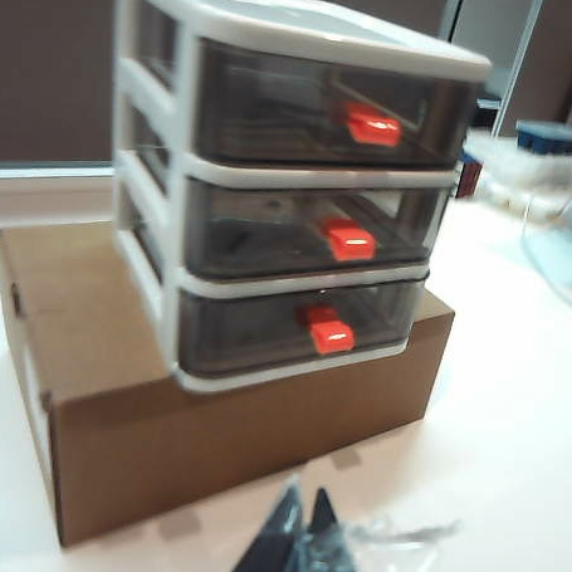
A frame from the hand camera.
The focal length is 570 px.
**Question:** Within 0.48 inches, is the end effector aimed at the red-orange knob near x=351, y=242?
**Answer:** No.

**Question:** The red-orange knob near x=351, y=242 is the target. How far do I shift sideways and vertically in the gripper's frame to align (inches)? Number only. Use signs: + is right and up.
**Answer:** 0.1, -1.0

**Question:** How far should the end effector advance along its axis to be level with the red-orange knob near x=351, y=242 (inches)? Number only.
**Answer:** 6.2

